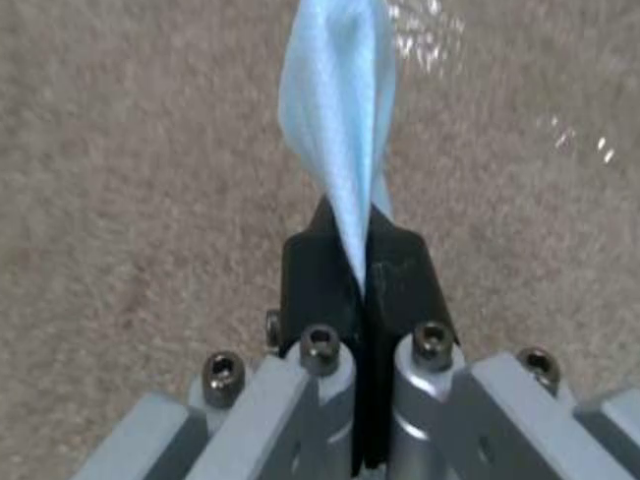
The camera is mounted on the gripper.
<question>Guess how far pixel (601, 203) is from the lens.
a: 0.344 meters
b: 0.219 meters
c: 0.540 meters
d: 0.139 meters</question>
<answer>b</answer>
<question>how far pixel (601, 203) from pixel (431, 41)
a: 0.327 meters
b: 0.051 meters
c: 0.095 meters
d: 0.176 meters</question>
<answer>c</answer>
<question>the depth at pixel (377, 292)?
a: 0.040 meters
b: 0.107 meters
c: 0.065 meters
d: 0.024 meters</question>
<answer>b</answer>
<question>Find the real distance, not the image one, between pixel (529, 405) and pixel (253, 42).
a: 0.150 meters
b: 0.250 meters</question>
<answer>a</answer>
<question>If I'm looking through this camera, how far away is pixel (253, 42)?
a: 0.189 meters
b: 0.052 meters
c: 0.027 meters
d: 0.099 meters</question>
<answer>a</answer>
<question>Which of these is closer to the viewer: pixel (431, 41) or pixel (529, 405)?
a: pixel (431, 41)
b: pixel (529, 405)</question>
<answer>b</answer>
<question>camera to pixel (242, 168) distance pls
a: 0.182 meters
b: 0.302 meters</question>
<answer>a</answer>
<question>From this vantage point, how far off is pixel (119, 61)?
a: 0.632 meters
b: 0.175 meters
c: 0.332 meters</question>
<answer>b</answer>
